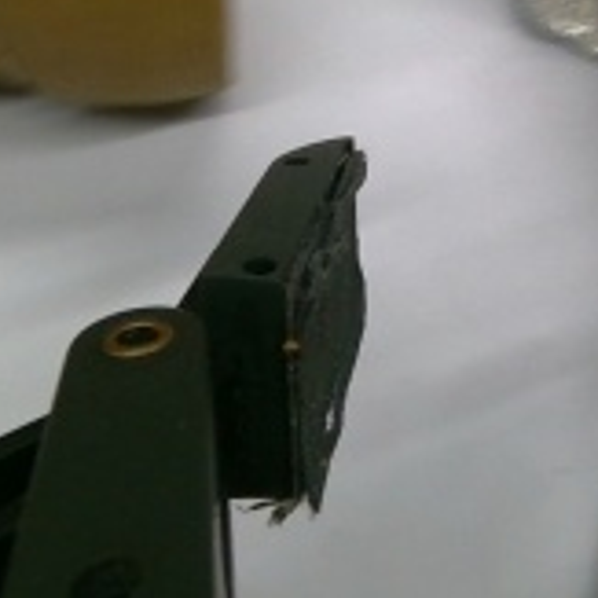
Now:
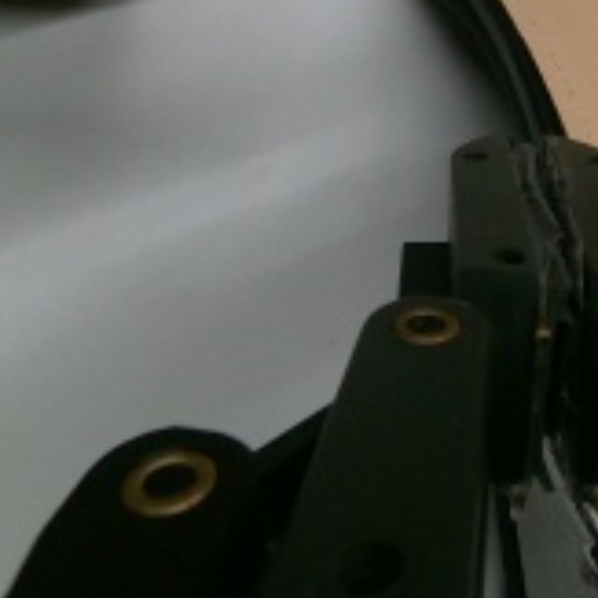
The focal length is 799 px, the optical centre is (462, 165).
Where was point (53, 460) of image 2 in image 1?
hidden
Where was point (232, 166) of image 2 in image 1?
hidden
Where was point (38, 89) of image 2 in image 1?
[144, 181]
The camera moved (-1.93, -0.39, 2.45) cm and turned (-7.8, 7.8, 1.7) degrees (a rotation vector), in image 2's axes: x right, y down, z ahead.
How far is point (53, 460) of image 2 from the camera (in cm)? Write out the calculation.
Same point in image 1: hidden, so can't triangulate
Depth by eye ≈ 12.0 cm
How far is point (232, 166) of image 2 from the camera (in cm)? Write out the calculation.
Same point in image 1: hidden, so can't triangulate
Depth by eye ≈ 14.6 cm
